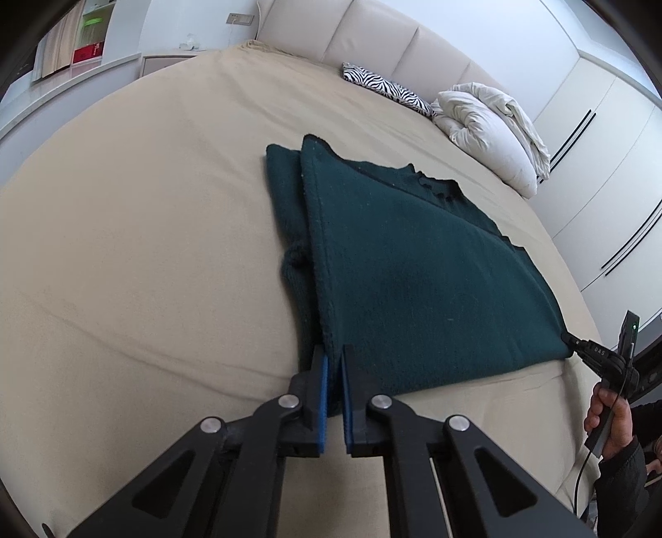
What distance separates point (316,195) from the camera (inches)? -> About 6.8 inches.
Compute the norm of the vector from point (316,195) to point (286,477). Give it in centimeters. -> About 16.9 centimeters.
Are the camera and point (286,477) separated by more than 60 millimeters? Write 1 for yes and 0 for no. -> 1
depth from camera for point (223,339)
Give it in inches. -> About 4.2 inches.
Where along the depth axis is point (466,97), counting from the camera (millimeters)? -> About 807 millimeters.
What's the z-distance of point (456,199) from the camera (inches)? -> About 13.1 inches.
